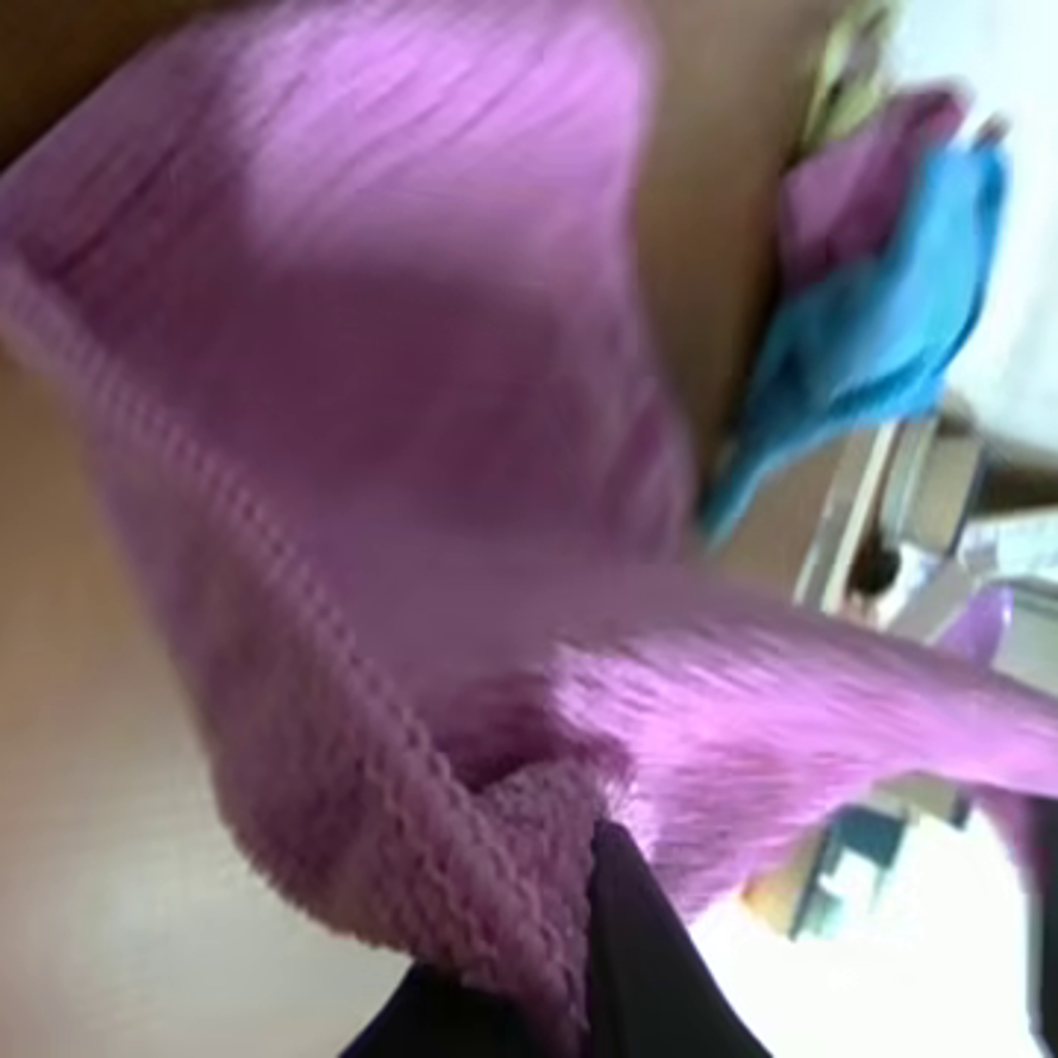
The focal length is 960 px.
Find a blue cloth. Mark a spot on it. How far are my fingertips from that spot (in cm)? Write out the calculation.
Where the fingertips would meet: at (541, 870), depth ≈ 9.5 cm
Blue cloth: at (868, 336), depth ≈ 44.4 cm
Forward = object depth − fingertip depth = 44.4 − 9.5 = 34.9 cm
Right of the fingertips ≈ 14.9 cm
Down from the fingertips ≈ -12.5 cm
Straight-line distance = √(forward² + right² + down²) = √(34.9² + 14.9² + (-12.5)²) = 40.0 cm
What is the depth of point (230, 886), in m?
0.222
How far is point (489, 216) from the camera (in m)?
0.216
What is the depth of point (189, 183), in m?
0.144
